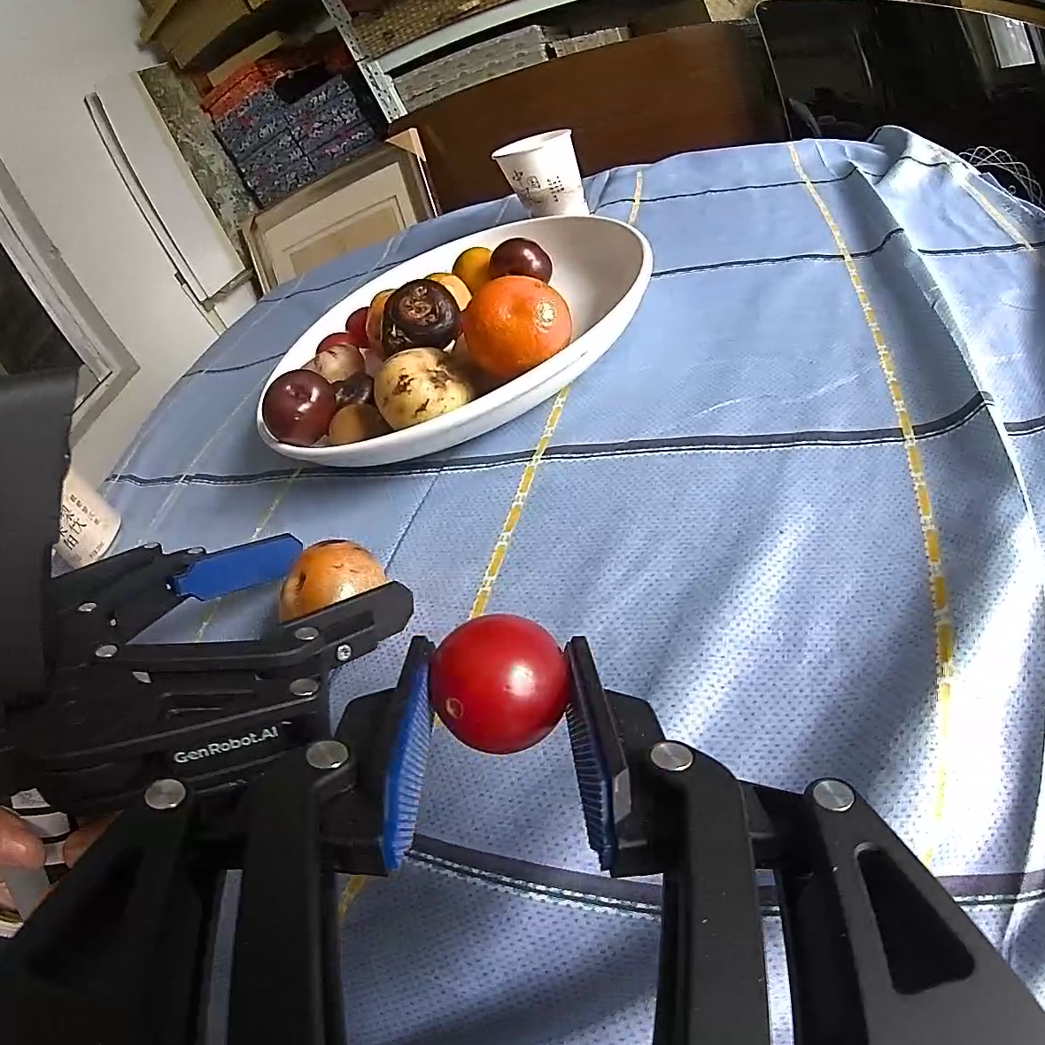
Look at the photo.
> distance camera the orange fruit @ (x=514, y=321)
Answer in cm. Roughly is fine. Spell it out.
twenty-one centimetres
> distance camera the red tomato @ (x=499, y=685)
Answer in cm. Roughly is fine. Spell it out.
ten centimetres
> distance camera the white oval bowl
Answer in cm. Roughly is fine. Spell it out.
thirty-two centimetres
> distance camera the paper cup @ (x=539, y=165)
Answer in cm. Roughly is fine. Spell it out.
thirty-nine centimetres
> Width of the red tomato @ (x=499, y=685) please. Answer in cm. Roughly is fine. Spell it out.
three centimetres
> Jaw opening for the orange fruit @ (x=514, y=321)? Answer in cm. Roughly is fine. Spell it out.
five centimetres
